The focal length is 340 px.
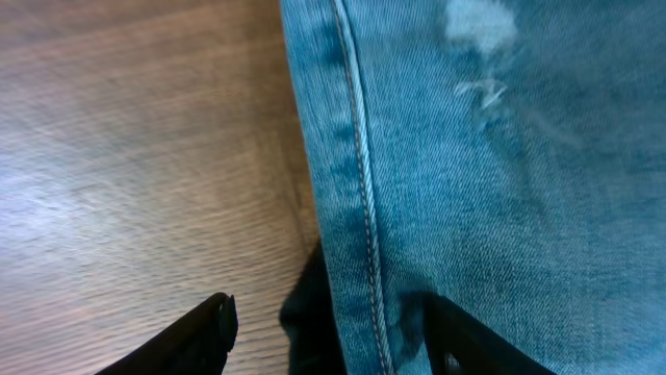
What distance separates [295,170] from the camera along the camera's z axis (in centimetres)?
12.1

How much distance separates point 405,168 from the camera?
93mm

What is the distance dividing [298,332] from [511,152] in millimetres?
97

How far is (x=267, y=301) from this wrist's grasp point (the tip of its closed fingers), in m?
0.040

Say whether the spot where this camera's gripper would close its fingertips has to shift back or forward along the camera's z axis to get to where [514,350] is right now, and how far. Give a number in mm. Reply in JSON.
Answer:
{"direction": "back", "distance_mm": 33}

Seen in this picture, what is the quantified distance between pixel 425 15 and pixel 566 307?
0.310 feet

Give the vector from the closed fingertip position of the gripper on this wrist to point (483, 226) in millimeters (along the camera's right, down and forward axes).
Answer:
(44, -23, 2)

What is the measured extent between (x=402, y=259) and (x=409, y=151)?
0.030 m

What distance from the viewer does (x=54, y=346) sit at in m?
0.120

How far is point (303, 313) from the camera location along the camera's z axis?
128 mm

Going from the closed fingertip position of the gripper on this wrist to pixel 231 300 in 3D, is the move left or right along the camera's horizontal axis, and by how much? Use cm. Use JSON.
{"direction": "left", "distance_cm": 3.5}

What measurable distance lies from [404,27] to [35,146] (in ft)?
0.407

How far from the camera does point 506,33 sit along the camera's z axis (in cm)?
9.9

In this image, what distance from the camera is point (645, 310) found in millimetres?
101

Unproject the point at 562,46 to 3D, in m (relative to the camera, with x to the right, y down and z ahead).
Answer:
(0.071, -0.043, 0.103)

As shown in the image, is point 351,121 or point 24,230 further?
point 24,230

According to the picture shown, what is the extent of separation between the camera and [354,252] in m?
0.091

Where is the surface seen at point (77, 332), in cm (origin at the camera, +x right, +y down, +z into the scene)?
(-9.1, 5.3, 12.0)

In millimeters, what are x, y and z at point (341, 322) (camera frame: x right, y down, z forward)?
(3, 37, 93)

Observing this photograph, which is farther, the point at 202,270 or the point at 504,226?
the point at 202,270

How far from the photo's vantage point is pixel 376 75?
9.2 centimetres

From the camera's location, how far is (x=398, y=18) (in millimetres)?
93

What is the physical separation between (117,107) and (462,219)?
11.6 cm

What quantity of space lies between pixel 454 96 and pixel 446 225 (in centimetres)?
3.7
